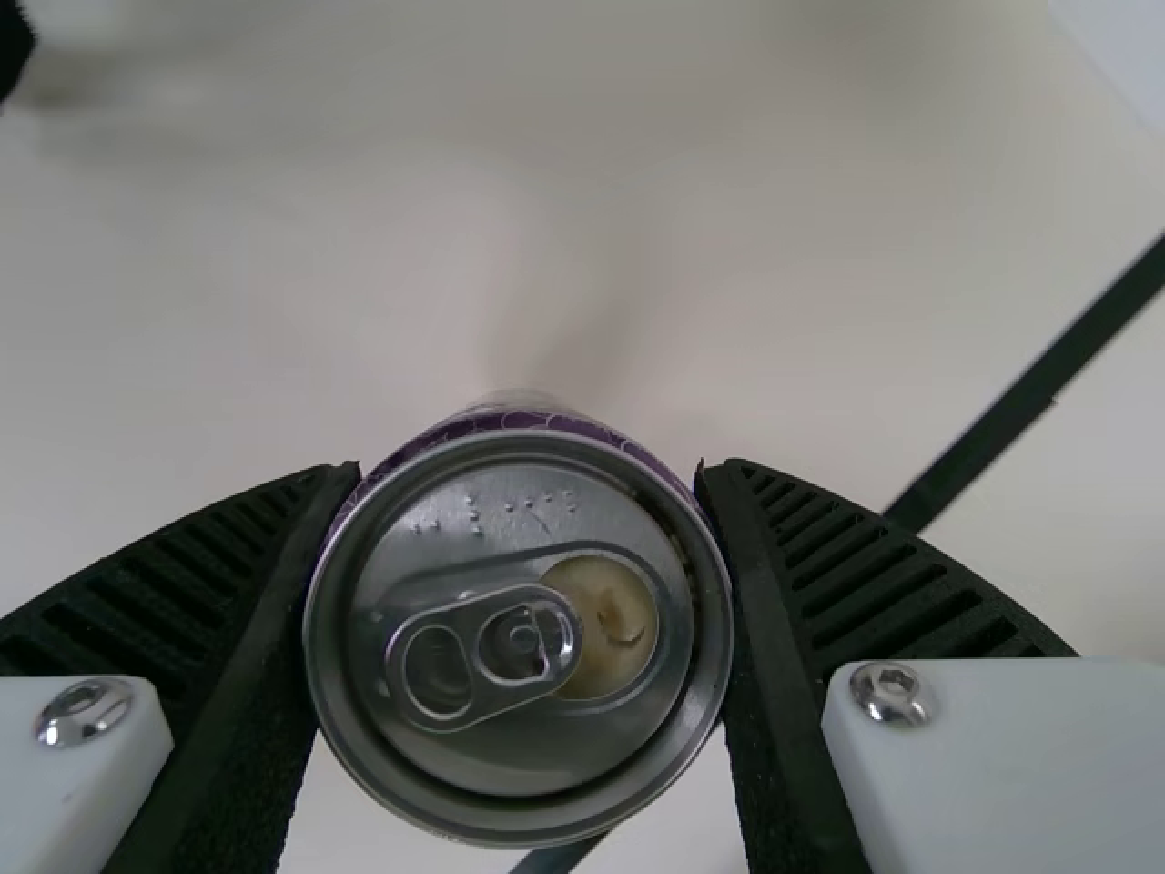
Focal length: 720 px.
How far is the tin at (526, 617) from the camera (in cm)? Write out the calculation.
Actual size ≈ 5.6 cm
Edge pixels: (423, 825), (618, 434)
Size in pixels = √((618 − 423)² + (825 − 434)²) = 437 px
Depth = focal length × actual size / size in pixels = 720 × 5.6 / 437 = 9.2 cm
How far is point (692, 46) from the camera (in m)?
0.297
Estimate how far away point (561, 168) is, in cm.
29.3
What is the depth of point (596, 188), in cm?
29.4
